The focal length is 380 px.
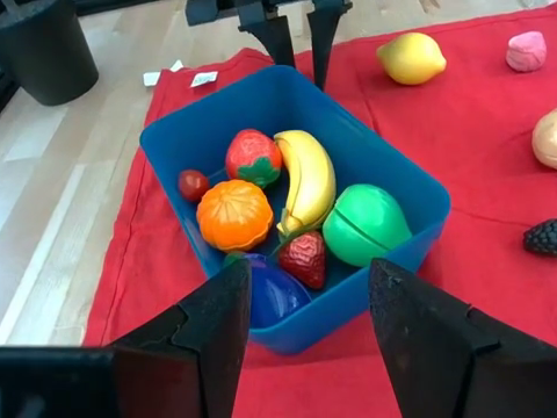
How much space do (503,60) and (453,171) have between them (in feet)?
0.495

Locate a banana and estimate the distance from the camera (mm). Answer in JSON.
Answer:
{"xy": [309, 175], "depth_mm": 261}

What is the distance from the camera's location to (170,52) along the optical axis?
1.582 feet

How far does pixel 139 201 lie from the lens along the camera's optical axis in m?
0.320

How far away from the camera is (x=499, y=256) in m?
0.230

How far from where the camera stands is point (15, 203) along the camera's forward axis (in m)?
0.351

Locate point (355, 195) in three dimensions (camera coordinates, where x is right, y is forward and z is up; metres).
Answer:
(0.045, 0.221, 0.008)

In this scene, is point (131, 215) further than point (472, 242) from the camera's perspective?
Yes

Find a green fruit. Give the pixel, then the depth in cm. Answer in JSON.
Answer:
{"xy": [366, 223], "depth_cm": 21.1}

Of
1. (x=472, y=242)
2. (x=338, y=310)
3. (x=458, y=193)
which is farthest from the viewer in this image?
(x=458, y=193)

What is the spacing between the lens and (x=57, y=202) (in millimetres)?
342

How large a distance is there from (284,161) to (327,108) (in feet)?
0.163

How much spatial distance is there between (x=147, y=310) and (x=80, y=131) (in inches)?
9.86

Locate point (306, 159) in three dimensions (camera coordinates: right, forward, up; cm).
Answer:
(2.0, 27.0, 3.5)

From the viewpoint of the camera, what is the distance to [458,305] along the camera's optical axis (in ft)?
0.244

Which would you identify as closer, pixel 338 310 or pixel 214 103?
pixel 338 310

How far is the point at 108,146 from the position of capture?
15.00 inches

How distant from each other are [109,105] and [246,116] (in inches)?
8.46

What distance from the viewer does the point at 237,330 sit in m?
0.081
